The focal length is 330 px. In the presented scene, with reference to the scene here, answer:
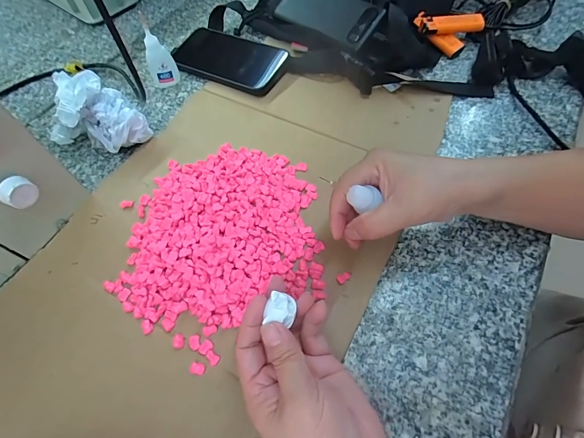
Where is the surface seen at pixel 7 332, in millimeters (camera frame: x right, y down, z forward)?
(-248, 99, 289)

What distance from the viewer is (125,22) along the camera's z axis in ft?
1.785

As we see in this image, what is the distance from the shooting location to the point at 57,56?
50.4cm

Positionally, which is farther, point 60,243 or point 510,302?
point 60,243

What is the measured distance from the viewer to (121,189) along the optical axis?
360 millimetres

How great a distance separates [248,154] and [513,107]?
12.79 inches

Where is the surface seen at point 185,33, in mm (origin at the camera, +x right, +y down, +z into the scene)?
(-166, -289, 517)

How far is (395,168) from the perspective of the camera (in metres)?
0.247

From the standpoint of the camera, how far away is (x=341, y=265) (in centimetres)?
29.9

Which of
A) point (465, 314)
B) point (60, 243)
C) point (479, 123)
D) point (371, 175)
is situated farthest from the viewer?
point (479, 123)

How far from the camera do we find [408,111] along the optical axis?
399mm

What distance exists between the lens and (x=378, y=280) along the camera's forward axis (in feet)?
0.986

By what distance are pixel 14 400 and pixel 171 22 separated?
54.0cm

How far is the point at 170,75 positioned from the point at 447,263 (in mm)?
407

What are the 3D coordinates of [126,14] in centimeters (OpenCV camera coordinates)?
(-27.6, -34.1, 55.4)

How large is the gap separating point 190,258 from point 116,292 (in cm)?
8.0

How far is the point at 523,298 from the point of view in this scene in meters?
0.285

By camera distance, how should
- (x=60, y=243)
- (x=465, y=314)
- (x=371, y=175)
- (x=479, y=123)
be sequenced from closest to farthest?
(x=371, y=175)
(x=465, y=314)
(x=60, y=243)
(x=479, y=123)

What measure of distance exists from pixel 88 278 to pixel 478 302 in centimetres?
35.5

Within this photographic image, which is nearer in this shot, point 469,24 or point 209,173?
point 209,173

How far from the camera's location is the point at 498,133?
381 millimetres

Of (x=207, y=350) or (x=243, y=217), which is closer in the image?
(x=207, y=350)

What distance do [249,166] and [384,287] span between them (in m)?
0.180
